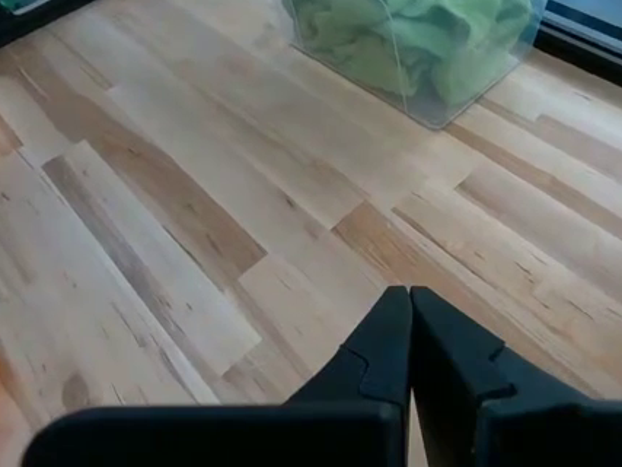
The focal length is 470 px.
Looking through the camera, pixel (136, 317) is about 35 cm away.
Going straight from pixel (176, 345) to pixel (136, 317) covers 4 cm.
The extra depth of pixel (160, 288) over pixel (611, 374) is 10 cm.
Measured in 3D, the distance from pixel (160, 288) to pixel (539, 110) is 34 cm.
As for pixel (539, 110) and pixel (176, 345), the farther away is pixel (539, 110).
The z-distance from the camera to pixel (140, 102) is 48 cm.
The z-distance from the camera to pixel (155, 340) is 34 cm.
